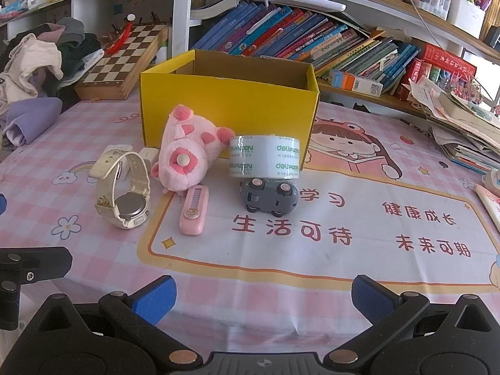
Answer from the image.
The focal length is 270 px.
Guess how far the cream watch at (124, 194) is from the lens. 28.0 cm
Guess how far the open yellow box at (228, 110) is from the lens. 33.3 cm
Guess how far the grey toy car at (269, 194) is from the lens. 29.0 cm
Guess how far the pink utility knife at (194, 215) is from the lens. 26.9 cm
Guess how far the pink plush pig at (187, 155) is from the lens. 28.2 cm
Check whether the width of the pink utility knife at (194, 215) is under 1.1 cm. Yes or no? No
